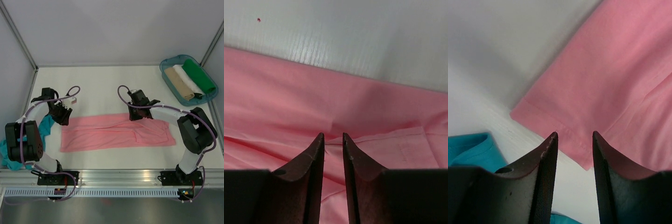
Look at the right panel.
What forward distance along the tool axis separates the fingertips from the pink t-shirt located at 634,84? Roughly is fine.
5 cm.

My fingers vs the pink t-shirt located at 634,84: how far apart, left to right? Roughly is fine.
Right: 6 cm.

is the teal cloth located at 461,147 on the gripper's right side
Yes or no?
No.

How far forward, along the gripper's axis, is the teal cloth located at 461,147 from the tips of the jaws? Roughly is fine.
1 cm.

